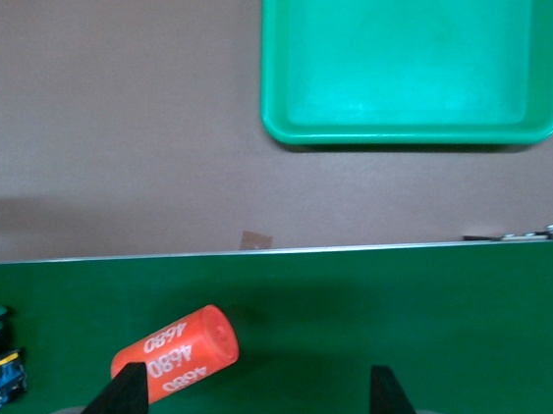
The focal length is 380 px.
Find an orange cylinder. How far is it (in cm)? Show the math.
Position in the image: (177, 355)
Edges: (161, 330), (188, 384)
Size in the image = √((188 − 161)² + (384 − 330)²) = 60 px
True size ≈ 3.8 cm
Depth = focal length × true size ÷ size in the image = 380 × 3.8 ÷ 60 = 24.1 cm
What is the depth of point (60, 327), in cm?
30.8
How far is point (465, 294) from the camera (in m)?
0.276
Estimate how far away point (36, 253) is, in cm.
38.4
